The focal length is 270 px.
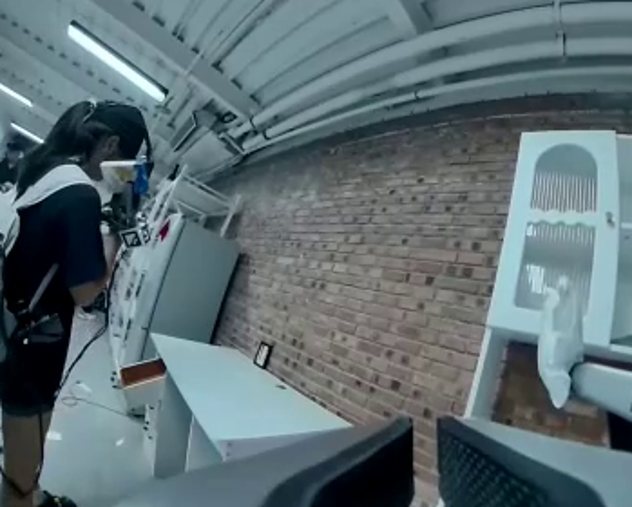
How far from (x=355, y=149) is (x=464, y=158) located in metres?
0.821

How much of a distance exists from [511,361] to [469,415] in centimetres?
33.4

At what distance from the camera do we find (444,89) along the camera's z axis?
1.248 meters

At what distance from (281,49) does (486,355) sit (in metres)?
2.383

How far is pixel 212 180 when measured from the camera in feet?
13.093

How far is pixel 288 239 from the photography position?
192.1cm

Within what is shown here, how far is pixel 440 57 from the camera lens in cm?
132.4

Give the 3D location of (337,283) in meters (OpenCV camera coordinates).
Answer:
(0.108, 0.155, 1.428)

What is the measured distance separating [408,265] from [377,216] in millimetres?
363

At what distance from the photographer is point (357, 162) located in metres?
1.723

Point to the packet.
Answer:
(558, 337)

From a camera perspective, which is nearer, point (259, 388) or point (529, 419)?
point (529, 419)

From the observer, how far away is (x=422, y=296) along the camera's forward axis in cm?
104.2

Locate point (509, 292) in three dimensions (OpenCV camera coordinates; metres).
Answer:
(0.460, 0.091, 0.540)

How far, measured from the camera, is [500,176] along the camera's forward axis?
38.36 inches

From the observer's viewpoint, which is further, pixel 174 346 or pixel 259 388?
pixel 174 346

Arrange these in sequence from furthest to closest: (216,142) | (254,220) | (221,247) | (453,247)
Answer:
(216,142)
(254,220)
(221,247)
(453,247)

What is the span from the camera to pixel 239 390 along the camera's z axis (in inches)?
46.01
